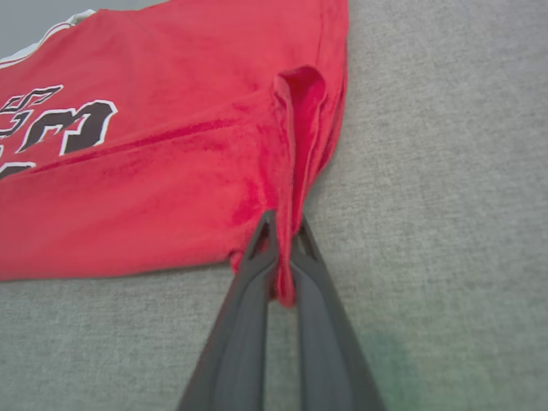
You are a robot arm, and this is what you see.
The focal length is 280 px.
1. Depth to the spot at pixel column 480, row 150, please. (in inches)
Estimated at 3.9in.
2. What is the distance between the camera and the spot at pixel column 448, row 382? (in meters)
Roughly 0.077m.
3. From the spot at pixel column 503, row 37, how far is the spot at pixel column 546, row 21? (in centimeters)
Around 2.3cm.
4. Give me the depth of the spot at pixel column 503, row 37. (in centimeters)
About 11.9cm from the camera.
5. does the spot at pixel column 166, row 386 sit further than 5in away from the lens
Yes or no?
No.
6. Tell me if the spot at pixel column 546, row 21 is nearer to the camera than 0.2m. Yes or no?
Yes.
